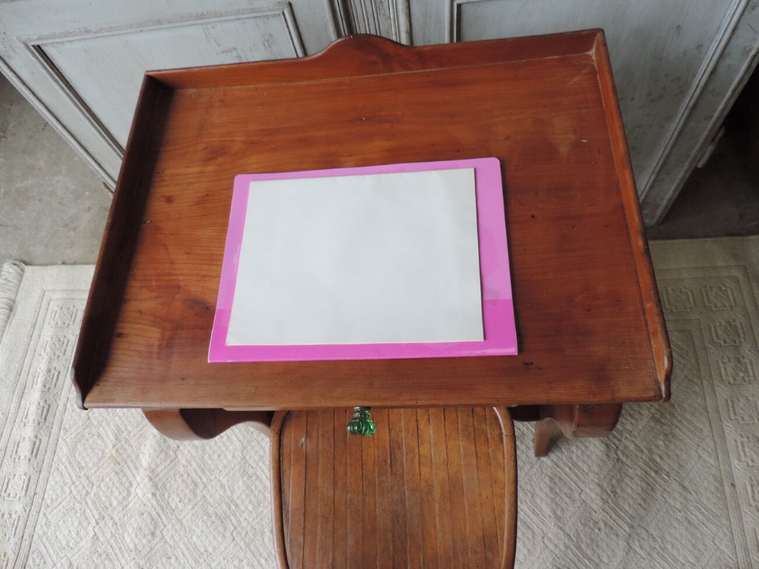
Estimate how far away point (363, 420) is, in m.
0.57
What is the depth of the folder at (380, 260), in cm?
60.6
